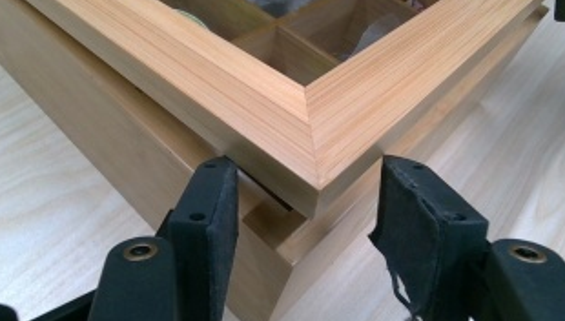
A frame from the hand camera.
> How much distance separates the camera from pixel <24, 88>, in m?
I'd say 0.222 m.
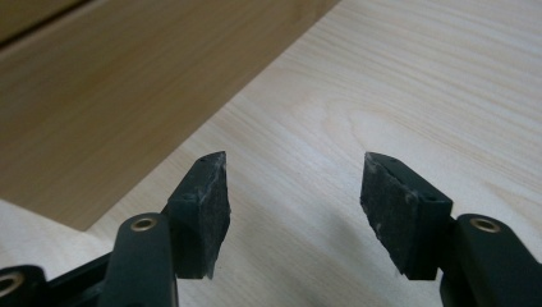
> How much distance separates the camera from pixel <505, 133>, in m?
I'd say 0.136 m.
